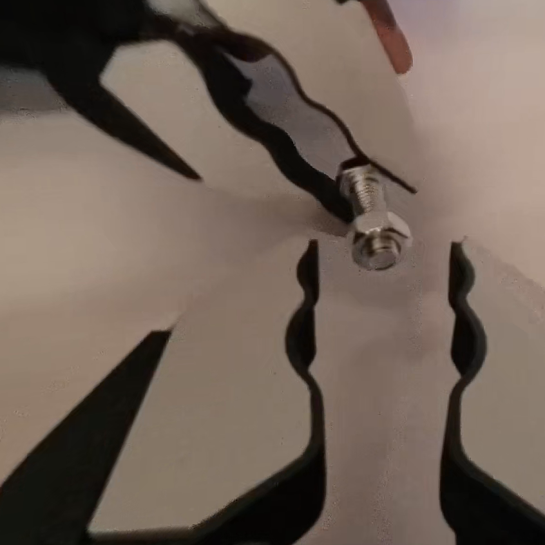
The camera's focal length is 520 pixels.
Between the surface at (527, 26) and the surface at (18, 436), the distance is 32.6 cm.
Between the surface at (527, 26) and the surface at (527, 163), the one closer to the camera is the surface at (527, 163).
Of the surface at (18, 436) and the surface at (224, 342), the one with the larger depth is the surface at (18, 436).
